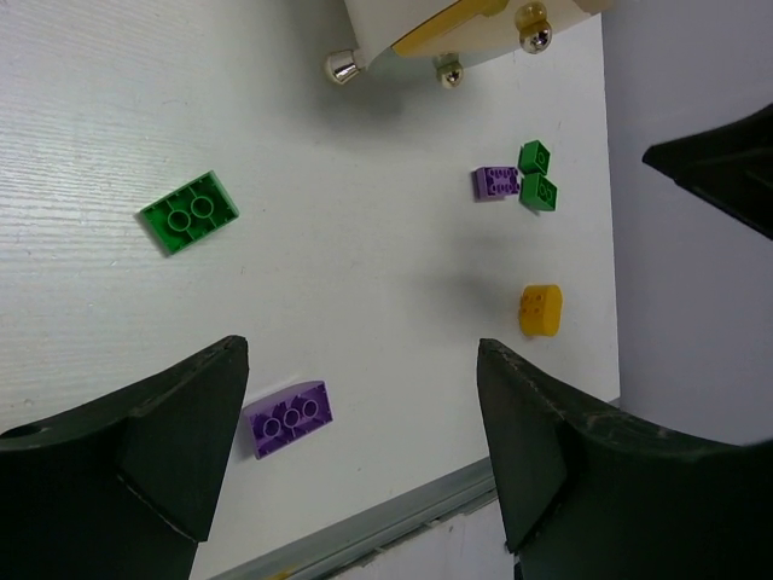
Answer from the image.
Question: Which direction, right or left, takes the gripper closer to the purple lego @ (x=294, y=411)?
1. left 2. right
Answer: 1.

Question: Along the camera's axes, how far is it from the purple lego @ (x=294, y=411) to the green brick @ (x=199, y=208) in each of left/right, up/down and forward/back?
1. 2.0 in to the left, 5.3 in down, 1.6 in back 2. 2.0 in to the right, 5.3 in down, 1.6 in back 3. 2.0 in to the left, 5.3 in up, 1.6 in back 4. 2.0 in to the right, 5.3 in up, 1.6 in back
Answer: 3.

